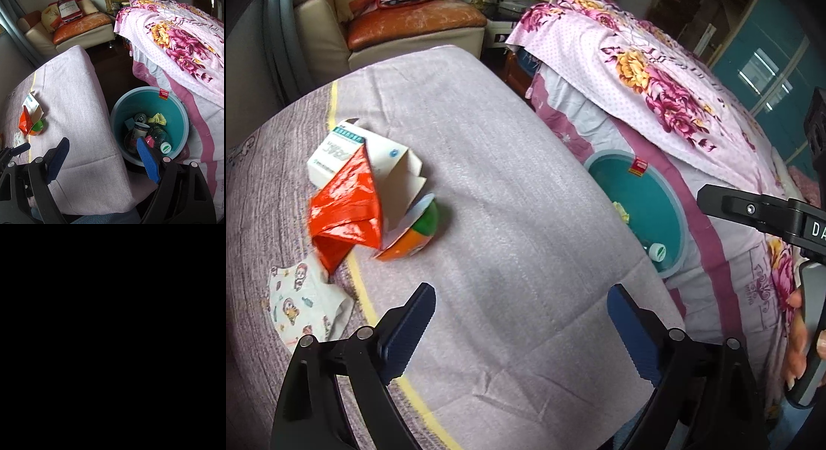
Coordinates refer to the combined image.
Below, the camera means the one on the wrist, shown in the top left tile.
Question: What's the distance from my viewpoint to the red label at 164,93?
Answer: Roughly 0.303 metres.

Question: Depth-wise, how much farther is the metal drink can at 140,118 than the white-and-green cap at 165,147?
Answer: Roughly 0.170 metres.

Question: The orange cushion at 77,29 is how far from the camera?
Answer: Roughly 0.767 metres.

